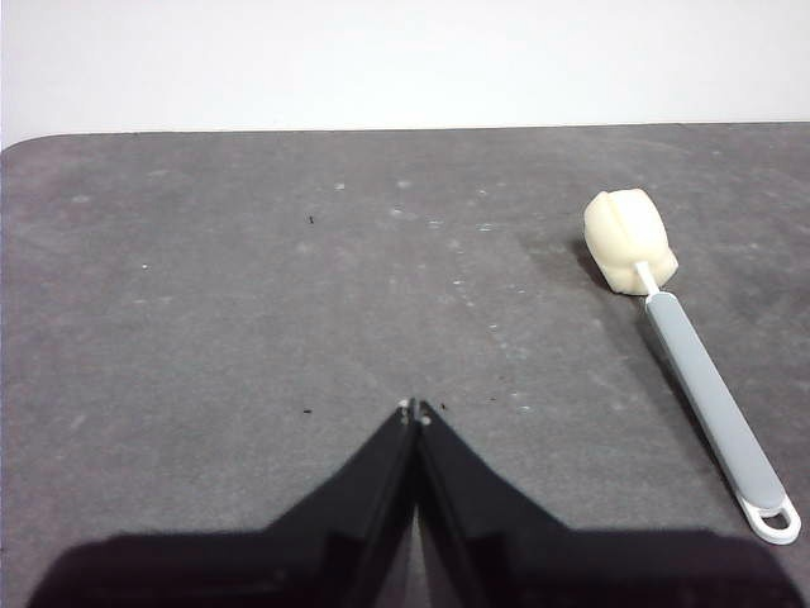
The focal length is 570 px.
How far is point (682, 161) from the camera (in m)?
0.659
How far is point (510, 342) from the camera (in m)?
0.358
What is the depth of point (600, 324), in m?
0.378
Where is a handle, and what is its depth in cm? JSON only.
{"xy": [763, 499], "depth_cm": 24.9}
